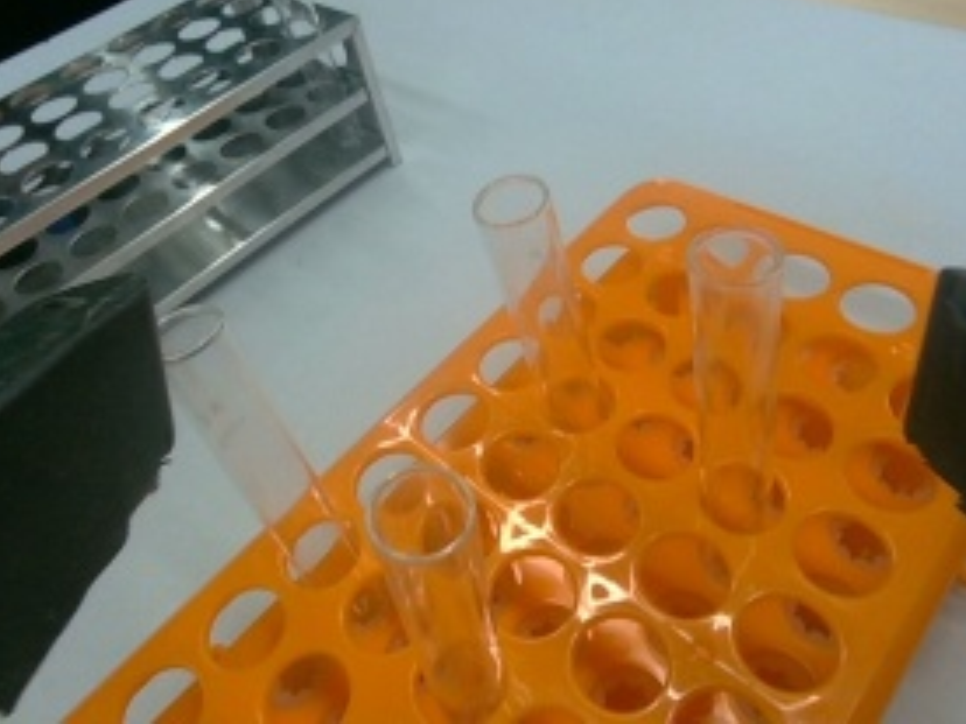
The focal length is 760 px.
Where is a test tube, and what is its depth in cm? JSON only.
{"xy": [733, 253], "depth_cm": 12.8}
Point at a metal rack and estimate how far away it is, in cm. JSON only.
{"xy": [187, 138], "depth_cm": 28.0}
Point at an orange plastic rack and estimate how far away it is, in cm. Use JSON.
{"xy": [677, 620], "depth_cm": 15.0}
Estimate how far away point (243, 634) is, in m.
0.170
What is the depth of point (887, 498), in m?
0.162
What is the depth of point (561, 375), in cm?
17.8
